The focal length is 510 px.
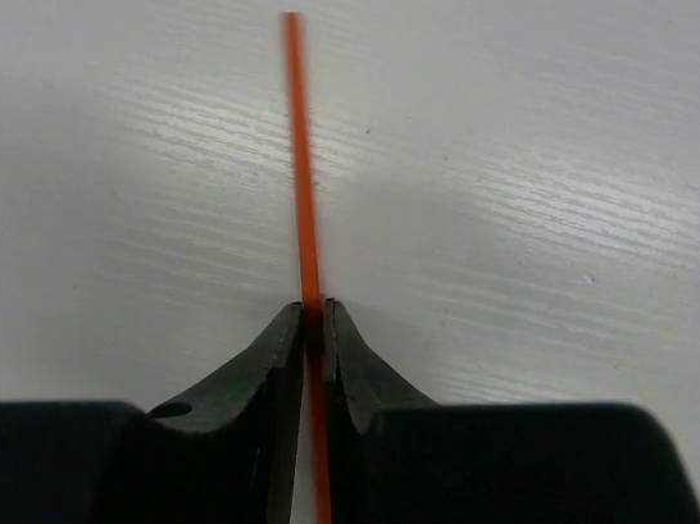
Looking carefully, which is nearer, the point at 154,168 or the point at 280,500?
the point at 280,500

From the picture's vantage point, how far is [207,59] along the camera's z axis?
142mm

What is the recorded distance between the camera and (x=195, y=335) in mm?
150

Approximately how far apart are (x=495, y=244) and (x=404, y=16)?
0.227 feet

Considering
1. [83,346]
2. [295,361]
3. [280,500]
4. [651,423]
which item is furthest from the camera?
[83,346]

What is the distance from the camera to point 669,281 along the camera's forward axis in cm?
14.7

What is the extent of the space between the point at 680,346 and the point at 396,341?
8.2 cm

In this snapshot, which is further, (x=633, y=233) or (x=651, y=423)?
(x=633, y=233)

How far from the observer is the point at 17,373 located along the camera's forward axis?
0.152 meters

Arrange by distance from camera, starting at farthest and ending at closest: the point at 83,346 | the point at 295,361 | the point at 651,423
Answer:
the point at 83,346
the point at 295,361
the point at 651,423

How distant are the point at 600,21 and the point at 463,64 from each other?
39 millimetres

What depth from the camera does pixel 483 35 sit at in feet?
0.460

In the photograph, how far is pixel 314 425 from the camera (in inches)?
5.99

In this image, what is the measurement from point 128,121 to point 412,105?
0.082 meters

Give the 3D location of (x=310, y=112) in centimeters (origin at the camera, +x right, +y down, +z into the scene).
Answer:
(-1.1, -4.3, 14.3)

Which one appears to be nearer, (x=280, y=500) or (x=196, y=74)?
(x=280, y=500)

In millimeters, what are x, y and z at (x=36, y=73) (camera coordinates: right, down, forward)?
(-92, -55, 142)

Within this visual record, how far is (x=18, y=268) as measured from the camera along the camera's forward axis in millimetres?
149

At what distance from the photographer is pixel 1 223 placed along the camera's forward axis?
0.483ft

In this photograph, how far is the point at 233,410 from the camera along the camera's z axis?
73 millimetres

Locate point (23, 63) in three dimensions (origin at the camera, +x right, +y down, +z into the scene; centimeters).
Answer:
(-9.6, -5.8, 14.2)

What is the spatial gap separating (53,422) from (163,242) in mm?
121

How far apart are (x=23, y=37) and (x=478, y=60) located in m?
0.131
